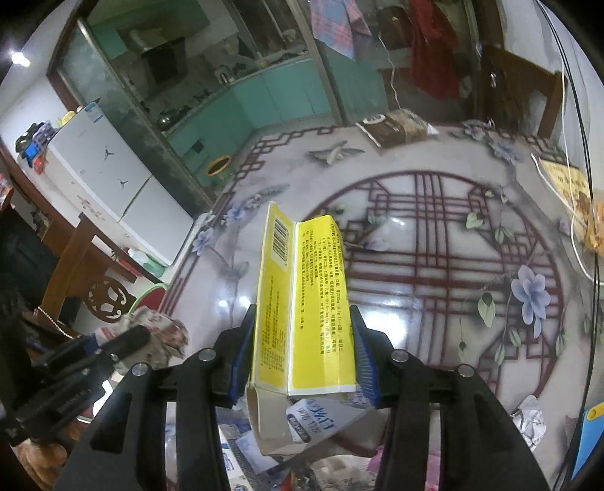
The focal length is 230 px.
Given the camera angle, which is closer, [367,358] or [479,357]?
[367,358]

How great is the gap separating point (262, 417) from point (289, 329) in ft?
0.15

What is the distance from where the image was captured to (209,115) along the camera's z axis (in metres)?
1.91

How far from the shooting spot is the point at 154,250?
1.54 m

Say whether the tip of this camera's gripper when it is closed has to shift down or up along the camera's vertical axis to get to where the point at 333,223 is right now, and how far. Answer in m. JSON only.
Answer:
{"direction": "up", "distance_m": 0.056}

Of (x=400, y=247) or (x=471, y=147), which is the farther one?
(x=471, y=147)

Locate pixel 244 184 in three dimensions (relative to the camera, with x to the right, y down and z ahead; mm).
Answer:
(-135, -162, 512)

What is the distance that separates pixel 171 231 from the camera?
1692 millimetres

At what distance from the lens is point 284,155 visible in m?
0.53

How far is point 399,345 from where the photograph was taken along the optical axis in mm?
226

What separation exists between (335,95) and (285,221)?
3.296 feet

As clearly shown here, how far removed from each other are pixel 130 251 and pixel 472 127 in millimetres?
2155

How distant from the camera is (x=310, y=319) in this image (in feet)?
0.35

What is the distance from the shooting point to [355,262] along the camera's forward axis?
0.999 ft

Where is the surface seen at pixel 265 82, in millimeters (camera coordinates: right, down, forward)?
(-402, -1877, 2005)

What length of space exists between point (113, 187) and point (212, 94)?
1.54 metres

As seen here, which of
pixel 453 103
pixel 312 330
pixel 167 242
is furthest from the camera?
pixel 167 242

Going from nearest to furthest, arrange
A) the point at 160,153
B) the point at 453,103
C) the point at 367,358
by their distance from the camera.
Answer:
1. the point at 367,358
2. the point at 453,103
3. the point at 160,153

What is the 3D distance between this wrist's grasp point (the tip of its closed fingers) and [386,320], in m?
0.16

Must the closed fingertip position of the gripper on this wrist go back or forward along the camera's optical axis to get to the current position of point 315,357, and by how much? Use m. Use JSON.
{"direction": "back", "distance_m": 0.033}

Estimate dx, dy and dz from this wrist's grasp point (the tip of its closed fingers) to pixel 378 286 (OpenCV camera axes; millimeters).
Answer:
(92, 3, 146)

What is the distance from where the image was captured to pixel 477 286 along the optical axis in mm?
223

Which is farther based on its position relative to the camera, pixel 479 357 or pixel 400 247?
pixel 400 247

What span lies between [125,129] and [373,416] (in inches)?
79.36

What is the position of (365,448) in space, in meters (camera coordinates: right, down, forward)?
(0.065, 0.203, 0.172)

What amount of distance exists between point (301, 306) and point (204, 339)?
0.27m

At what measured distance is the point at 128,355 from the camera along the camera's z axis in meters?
0.13
